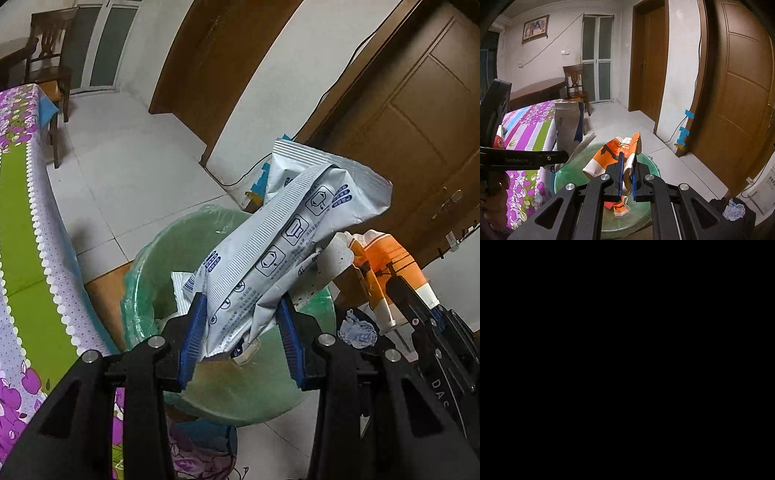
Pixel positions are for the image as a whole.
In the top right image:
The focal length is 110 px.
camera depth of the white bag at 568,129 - 13 centimetres
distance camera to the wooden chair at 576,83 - 194 centimetres
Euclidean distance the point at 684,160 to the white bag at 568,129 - 132 centimetres
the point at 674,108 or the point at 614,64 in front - the point at 674,108
